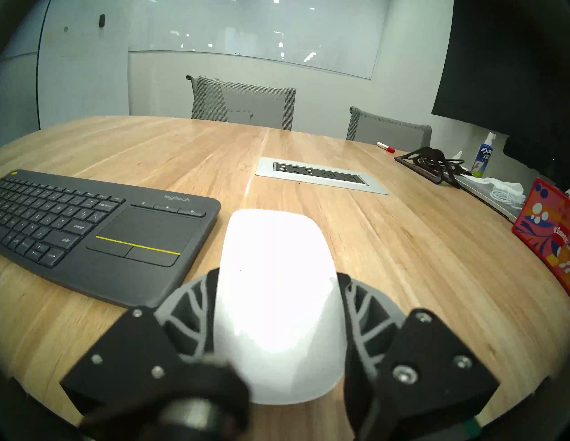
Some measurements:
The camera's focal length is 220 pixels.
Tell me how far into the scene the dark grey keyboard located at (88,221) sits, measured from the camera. 0.167 m
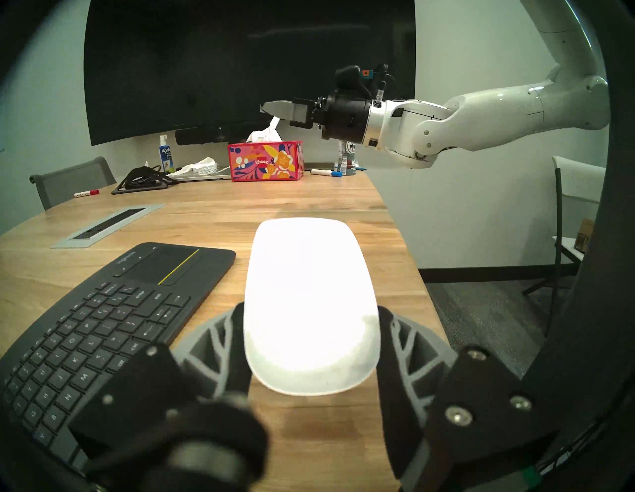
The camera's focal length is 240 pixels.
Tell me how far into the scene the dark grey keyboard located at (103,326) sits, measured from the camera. 0.156 m
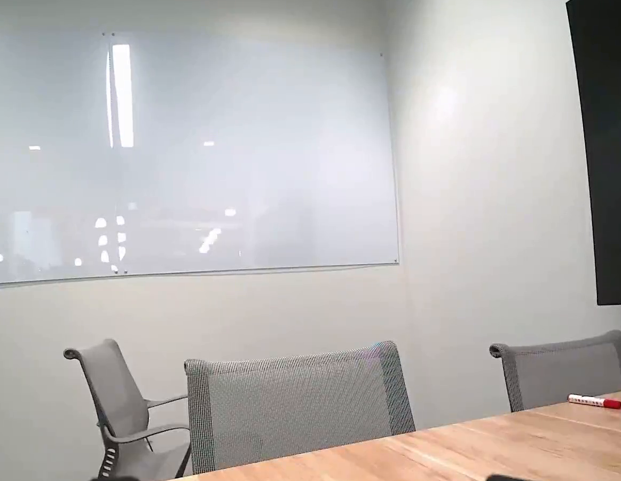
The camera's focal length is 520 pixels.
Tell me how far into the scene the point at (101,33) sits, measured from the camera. 2.663 m
